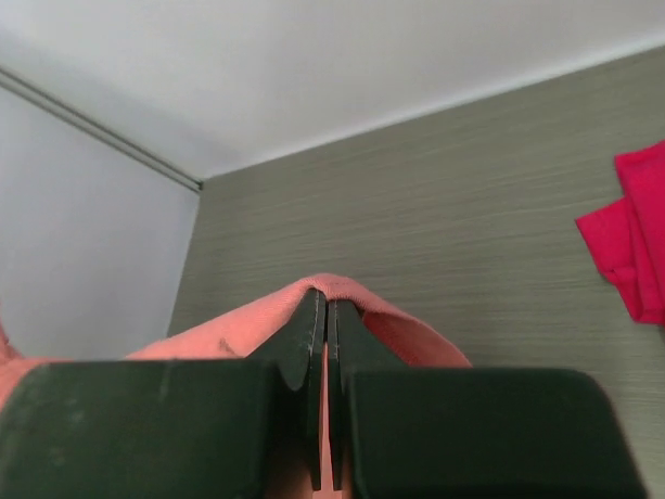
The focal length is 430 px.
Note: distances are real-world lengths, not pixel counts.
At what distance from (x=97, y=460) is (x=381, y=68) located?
0.675 m

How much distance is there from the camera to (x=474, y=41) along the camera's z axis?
22.30 inches

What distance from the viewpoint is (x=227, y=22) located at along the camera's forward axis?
59.0 cm

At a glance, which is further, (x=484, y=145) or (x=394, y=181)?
(x=394, y=181)

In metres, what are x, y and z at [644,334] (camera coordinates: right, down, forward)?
(0.321, 0.087, 0.429)

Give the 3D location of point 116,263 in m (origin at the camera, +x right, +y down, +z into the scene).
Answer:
(-0.451, 0.028, 0.886)

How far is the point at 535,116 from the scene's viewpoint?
58.0 cm

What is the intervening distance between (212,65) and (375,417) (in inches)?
28.99

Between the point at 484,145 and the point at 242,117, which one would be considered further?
the point at 242,117

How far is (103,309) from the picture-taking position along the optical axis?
85.7 centimetres

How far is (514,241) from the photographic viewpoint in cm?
53.9

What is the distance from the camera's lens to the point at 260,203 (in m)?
0.859

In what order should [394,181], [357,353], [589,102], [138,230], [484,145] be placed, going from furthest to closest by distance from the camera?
[138,230] > [394,181] > [484,145] > [589,102] > [357,353]

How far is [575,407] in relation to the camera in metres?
0.032

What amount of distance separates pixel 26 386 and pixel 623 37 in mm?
694

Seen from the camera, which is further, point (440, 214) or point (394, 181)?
point (394, 181)

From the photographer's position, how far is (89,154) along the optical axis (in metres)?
0.859

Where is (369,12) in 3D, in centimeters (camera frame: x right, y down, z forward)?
(4.8, -30.8, 54.6)

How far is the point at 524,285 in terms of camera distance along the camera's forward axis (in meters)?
0.514

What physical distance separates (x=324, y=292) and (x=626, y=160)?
0.499 m

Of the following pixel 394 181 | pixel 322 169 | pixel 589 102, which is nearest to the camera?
pixel 589 102

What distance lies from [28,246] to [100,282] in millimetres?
143

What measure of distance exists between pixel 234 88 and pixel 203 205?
0.340m
